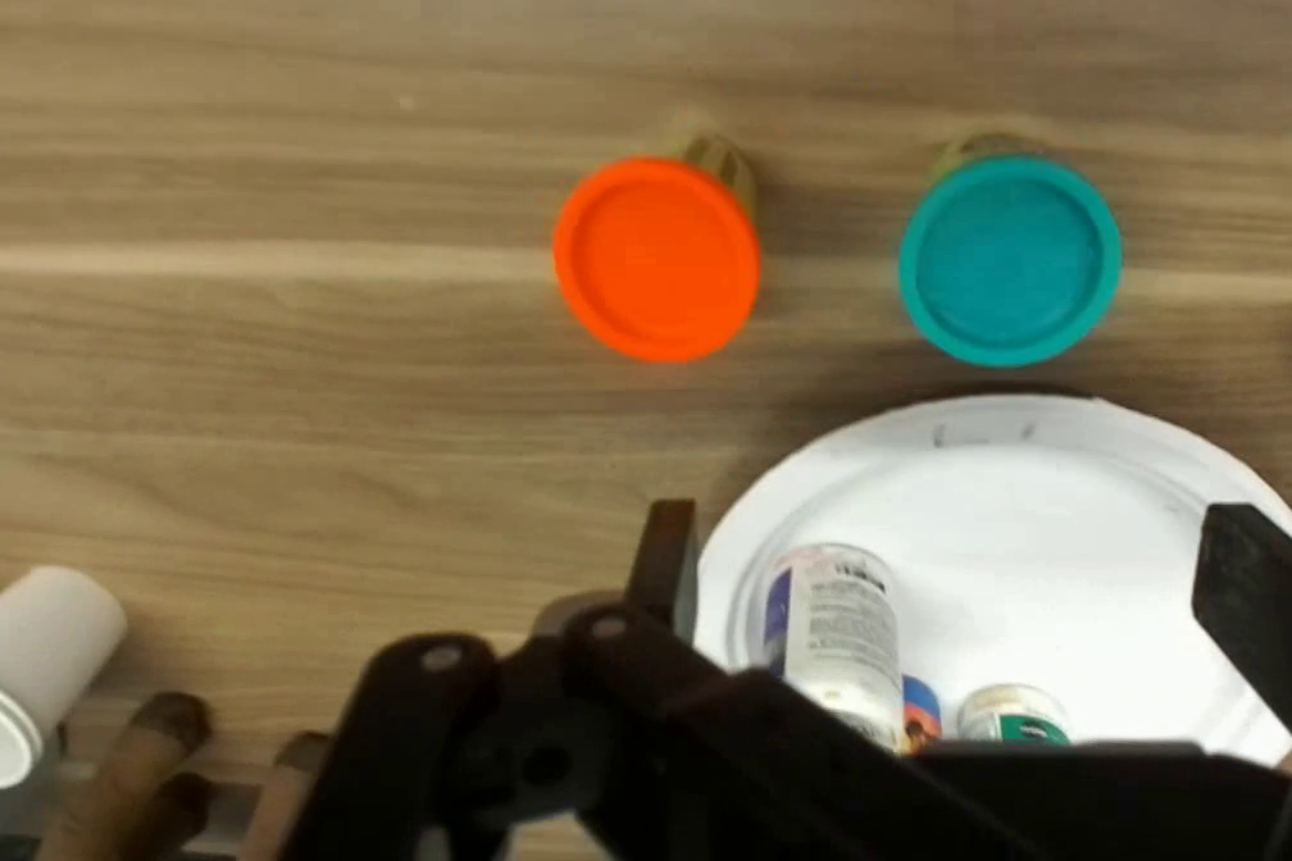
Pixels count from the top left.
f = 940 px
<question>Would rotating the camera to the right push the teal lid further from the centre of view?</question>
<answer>no</answer>
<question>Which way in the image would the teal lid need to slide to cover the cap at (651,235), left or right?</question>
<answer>left</answer>
